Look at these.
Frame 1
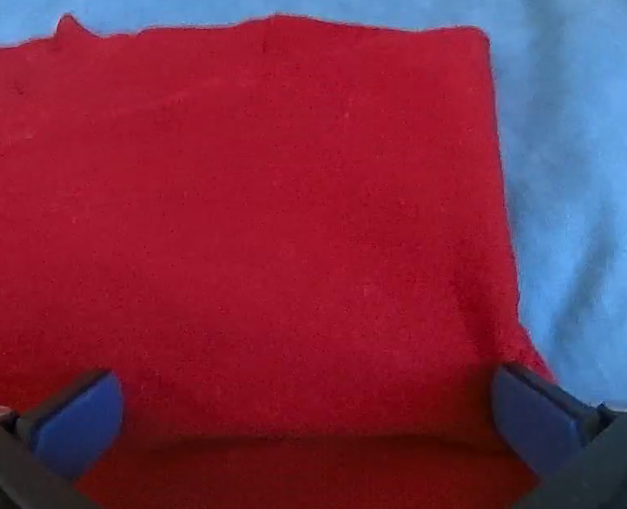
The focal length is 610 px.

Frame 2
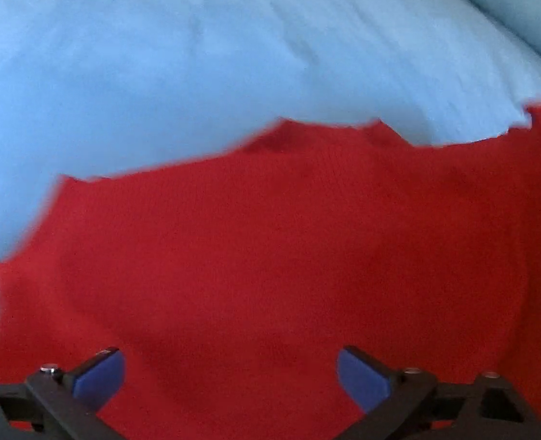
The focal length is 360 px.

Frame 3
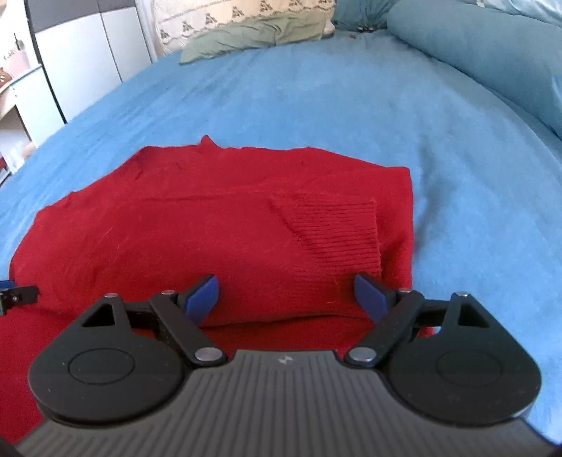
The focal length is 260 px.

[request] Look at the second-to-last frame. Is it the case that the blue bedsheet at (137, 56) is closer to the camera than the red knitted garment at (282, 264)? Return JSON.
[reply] {"result": false}
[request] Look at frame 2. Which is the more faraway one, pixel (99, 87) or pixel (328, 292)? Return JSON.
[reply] {"result": "pixel (99, 87)"}
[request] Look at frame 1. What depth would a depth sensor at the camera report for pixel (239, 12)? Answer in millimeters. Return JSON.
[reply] {"result_mm": 256}
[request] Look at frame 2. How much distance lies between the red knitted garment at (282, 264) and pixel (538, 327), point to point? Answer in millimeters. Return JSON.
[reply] {"result_mm": 161}
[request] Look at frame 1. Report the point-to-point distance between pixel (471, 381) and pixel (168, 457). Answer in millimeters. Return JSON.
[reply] {"result_mm": 65}
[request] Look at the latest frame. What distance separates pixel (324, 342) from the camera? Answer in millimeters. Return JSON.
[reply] {"result_mm": 112}
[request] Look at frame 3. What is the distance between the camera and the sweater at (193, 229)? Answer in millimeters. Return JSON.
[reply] {"result_mm": 144}
